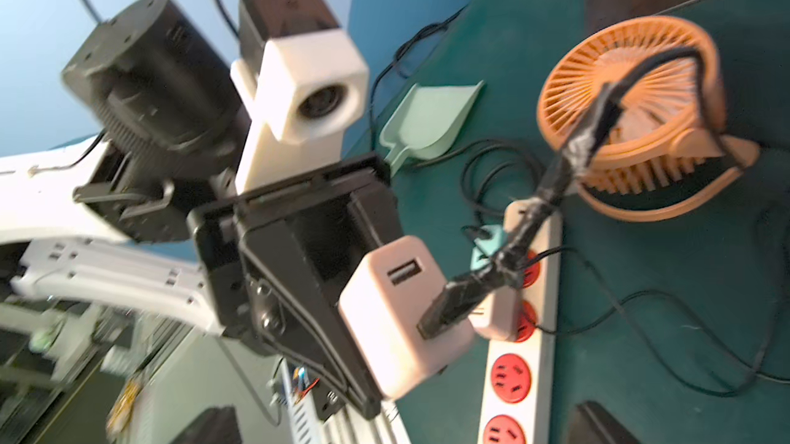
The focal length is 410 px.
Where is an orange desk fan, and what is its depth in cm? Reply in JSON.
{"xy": [654, 173], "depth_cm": 32.6}
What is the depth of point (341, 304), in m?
0.146
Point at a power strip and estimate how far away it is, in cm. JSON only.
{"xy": [519, 378], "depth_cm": 34.1}
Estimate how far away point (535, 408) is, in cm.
32.8
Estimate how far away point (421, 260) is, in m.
0.140
